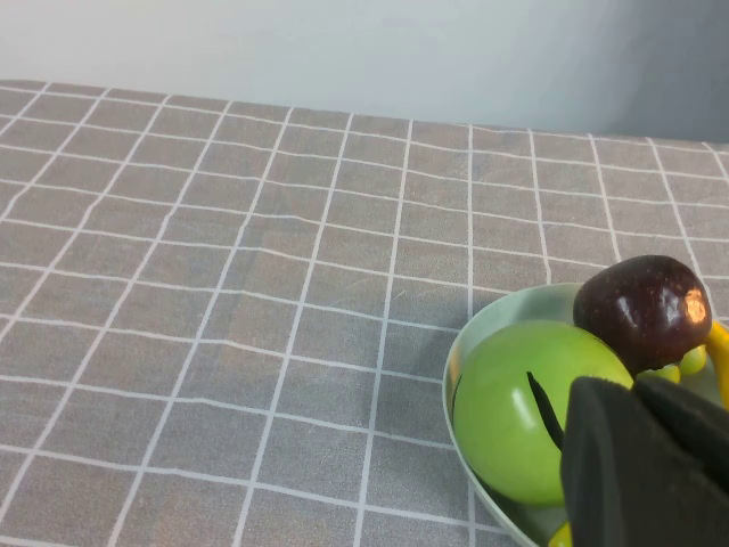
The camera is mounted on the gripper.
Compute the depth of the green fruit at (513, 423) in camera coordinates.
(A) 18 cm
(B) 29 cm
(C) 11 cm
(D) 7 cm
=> B
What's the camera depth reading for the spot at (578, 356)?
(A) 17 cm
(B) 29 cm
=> B
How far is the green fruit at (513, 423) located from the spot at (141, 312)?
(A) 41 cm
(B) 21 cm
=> B
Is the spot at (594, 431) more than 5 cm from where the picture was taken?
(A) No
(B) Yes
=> B
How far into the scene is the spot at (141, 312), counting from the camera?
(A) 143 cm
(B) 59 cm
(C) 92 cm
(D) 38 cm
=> D
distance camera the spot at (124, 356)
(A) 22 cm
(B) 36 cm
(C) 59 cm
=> B
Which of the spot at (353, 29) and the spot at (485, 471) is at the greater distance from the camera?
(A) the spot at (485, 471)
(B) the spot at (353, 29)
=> B
